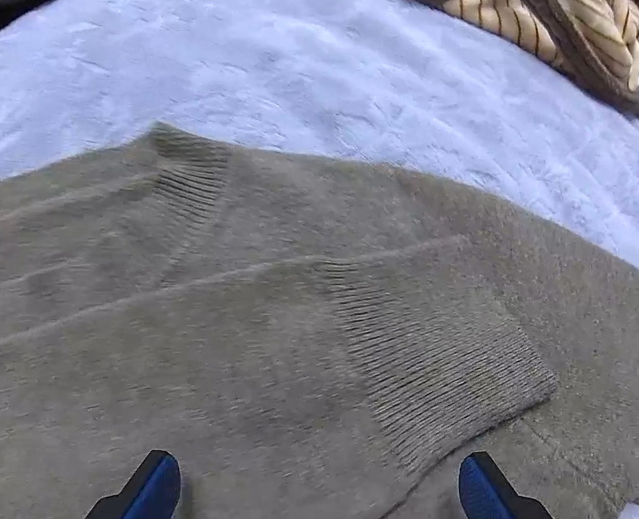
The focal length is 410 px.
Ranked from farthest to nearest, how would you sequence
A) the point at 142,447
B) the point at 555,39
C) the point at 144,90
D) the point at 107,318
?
the point at 555,39
the point at 144,90
the point at 107,318
the point at 142,447

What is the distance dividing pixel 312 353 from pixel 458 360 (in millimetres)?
57

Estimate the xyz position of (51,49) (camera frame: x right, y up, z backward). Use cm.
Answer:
(-18.3, 16.0, -21.9)

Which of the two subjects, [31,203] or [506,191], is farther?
[506,191]

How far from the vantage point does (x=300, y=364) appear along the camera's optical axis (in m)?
0.140

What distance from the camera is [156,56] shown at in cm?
22.3

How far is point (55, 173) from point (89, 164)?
0.018m

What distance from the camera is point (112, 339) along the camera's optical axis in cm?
13.4

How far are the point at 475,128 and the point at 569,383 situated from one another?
0.162 meters

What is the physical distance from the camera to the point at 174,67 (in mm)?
219

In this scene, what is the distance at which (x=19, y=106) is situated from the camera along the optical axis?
0.188m

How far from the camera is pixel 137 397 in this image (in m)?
0.125

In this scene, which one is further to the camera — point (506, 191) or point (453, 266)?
point (506, 191)

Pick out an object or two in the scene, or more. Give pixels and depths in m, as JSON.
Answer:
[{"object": "lavender blanket", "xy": [248, 63], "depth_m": 0.232}, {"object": "taupe knit sweater", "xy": [195, 357], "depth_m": 0.135}]

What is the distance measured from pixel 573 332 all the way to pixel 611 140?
23.3 centimetres

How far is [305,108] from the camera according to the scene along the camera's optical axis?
0.218 meters

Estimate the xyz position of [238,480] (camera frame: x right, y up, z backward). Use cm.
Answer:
(-2.6, -7.0, -11.6)

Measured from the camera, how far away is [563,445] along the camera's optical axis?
137 millimetres
